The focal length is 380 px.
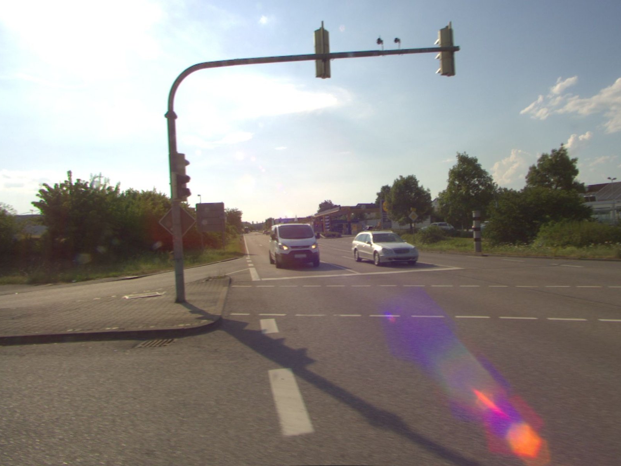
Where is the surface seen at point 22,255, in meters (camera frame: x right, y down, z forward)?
(-15.69, 1.19, 21.71)

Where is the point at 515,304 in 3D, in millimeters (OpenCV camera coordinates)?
(4109, 1379, 7388)

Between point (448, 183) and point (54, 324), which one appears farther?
point (448, 183)

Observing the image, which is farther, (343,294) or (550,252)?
(550,252)

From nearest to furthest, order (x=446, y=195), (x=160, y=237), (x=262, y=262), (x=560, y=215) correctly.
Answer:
(x=262, y=262) → (x=560, y=215) → (x=160, y=237) → (x=446, y=195)

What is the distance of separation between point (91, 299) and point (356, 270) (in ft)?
29.5

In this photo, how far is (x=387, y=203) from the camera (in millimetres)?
50778

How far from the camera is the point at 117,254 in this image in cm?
2578

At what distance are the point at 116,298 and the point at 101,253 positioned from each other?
1652 cm

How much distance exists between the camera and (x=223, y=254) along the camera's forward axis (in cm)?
2982

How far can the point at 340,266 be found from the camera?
17221 mm

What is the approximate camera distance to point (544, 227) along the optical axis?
887 inches

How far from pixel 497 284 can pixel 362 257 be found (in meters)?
8.67

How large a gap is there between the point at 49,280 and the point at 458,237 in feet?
123

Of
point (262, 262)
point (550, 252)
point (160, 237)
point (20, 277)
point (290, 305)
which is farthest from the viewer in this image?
point (160, 237)

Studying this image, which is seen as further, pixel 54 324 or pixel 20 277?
pixel 20 277

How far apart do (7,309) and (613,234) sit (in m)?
26.1

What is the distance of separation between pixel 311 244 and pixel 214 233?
29.3 m

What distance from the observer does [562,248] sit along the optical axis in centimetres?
2010

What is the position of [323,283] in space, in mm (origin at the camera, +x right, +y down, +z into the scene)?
(401, 1483, 11553)

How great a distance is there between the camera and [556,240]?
21.4m

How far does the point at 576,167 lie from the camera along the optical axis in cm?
3552

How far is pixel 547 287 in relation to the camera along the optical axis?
31.2ft
